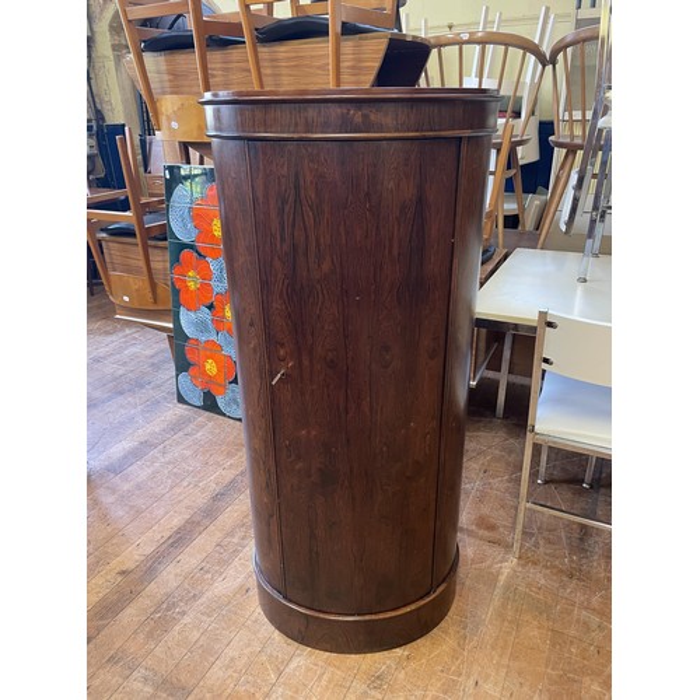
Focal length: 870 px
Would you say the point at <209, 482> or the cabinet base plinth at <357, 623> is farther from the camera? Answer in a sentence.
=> Between the point at <209, 482> and the cabinet base plinth at <357, 623>, the greater distance from the camera belongs to the point at <209, 482>.
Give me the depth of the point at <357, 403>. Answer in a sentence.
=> The distance between the camera and the point at <357, 403> comes out to 215 cm.
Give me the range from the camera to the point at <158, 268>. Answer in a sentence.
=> Looking through the camera, the point at <158, 268> is about 341 cm away.
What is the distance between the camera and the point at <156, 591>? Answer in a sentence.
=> Looking through the camera, the point at <156, 591> is about 258 cm away.
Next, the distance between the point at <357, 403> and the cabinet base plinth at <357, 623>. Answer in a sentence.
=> The vector from the point at <357, 403> to the cabinet base plinth at <357, 623> has a length of 64 cm.
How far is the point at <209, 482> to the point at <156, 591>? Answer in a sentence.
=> The point at <209, 482> and the point at <156, 591> sit about 53 cm from each other.
